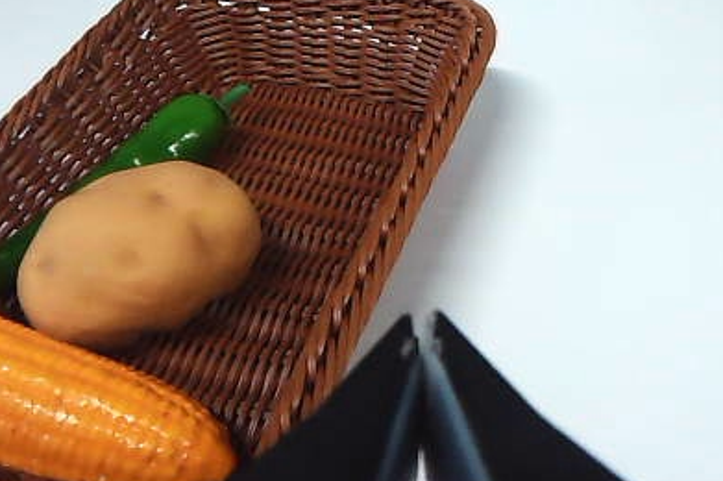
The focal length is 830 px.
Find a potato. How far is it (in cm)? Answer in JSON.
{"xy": [132, 252], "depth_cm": 30.0}
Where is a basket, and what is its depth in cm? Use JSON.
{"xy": [361, 71], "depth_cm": 42.8}
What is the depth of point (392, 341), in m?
0.117
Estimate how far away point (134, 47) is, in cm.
41.7
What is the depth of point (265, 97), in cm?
44.1
